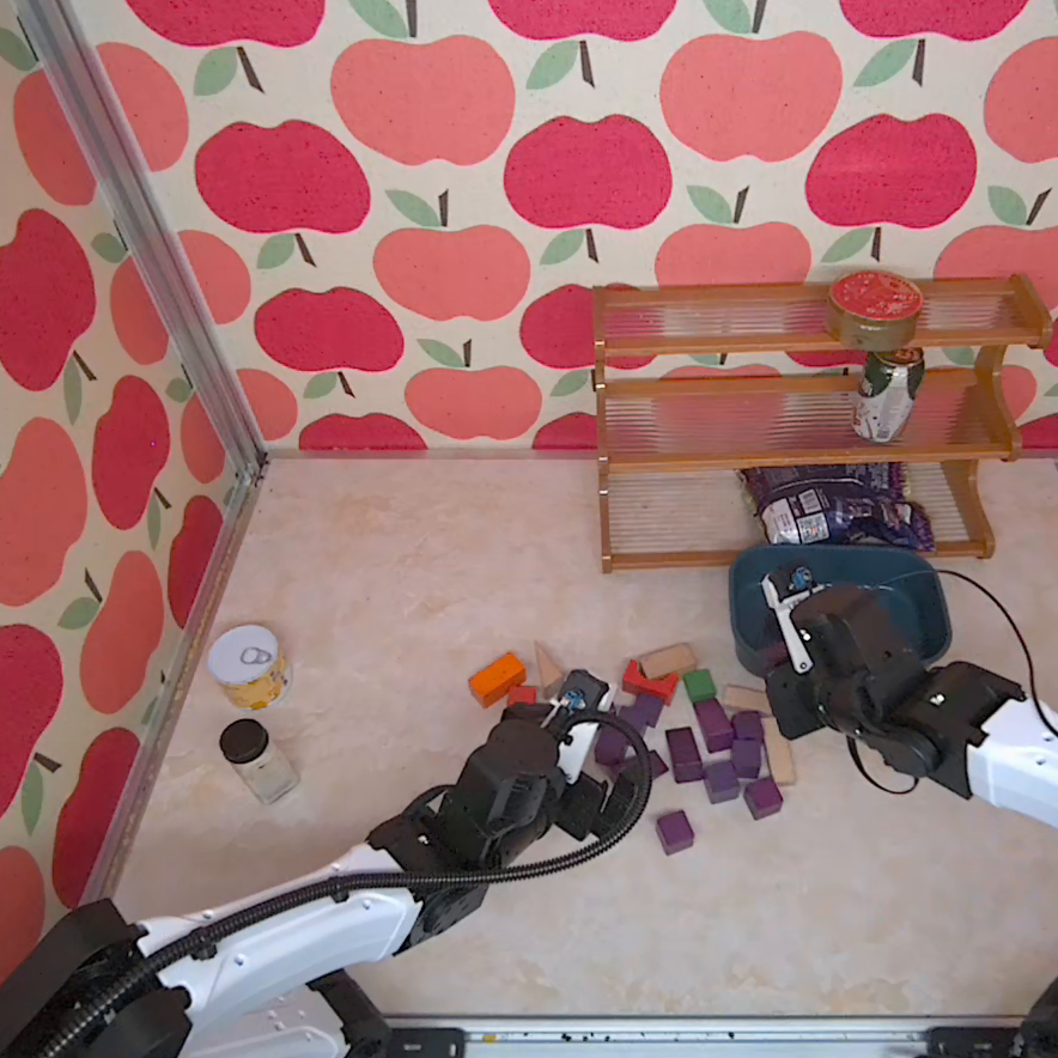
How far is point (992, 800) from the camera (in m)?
0.571
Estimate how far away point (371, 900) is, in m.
0.569
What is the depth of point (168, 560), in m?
1.065
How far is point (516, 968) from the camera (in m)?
0.814
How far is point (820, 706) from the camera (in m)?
0.717
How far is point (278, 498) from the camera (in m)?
1.184
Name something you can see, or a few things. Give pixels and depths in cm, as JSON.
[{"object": "purple brick", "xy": [764, 797], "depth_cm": 89.2}, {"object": "purple brick", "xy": [675, 833], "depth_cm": 87.1}, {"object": "purple snack bag", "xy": [846, 505], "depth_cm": 106.6}, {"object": "orange wooden shelf rack", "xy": [699, 384], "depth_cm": 116.8}, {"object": "red block", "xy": [664, 687], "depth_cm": 98.8}, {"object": "purple upright brick", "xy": [719, 734], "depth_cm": 94.5}]
